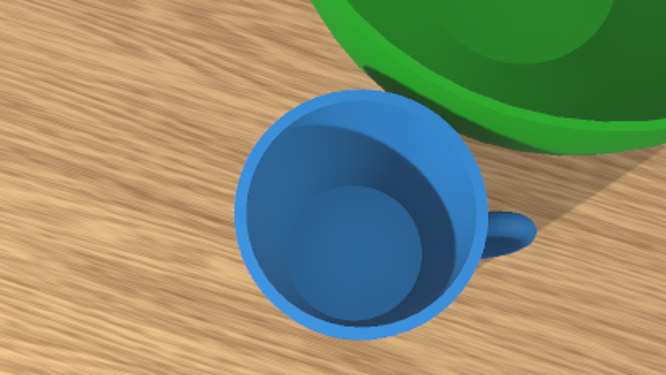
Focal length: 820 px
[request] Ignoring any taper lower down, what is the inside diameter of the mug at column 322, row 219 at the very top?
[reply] 83 mm
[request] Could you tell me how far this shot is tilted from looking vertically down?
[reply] 12°
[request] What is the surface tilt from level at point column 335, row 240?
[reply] 0°
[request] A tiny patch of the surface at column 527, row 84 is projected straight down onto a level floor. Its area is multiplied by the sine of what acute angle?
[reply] 53°
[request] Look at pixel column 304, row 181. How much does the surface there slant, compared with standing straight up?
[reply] 6°
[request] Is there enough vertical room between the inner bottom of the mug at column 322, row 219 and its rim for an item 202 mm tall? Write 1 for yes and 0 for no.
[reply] 0
